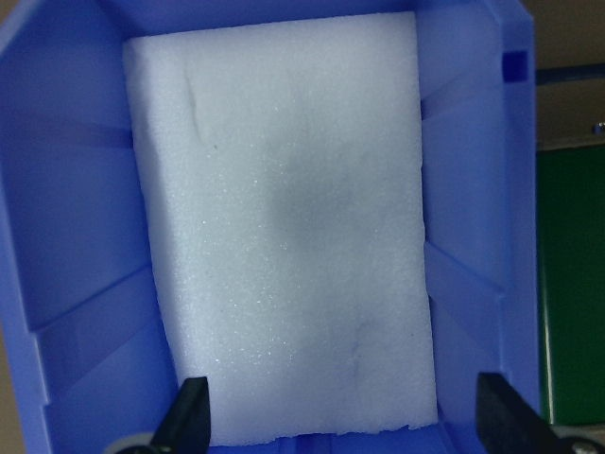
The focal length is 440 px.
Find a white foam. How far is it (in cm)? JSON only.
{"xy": [278, 130], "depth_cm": 26.0}
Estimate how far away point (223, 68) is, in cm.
25.8
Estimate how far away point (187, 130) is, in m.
0.263
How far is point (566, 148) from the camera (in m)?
0.217
